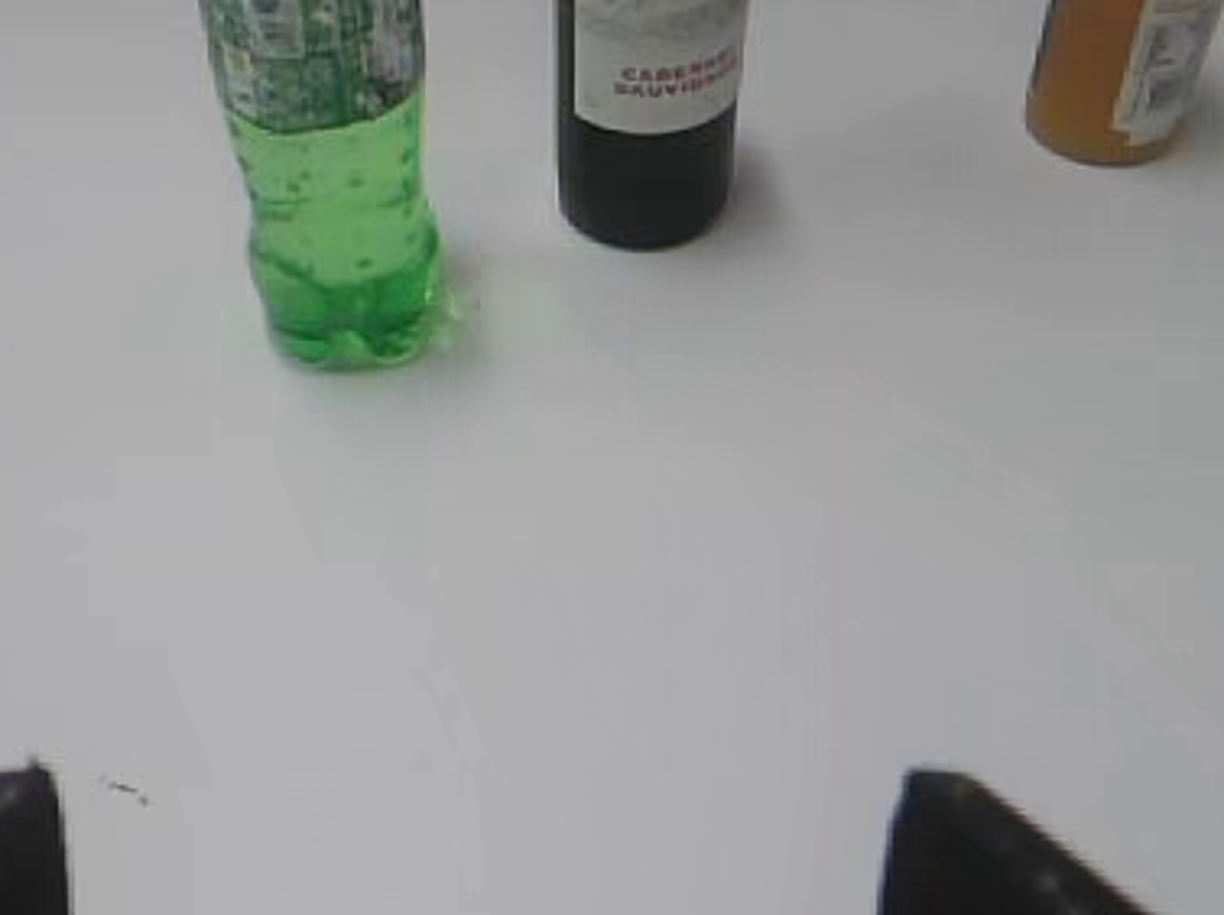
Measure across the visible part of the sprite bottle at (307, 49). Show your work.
Physical span ≈ 5.8 cm
Endpoints: (210, 56), (424, 42)
Apparent span = sqrt((424 - 210)^2 + (56 - 42)^2) = 214 px
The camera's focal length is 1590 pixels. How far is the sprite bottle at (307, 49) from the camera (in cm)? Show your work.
Depth = focal length * physical span / apparent span = 1590 * 5.8 / 214 = 43.1 cm
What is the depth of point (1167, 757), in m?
0.401
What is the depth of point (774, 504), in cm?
46.4
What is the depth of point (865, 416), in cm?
48.7
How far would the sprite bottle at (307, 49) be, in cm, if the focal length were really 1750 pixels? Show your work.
Depth = focal length * physical span / apparent span = 1750 * 5.8 / 214 = 47.4 cm
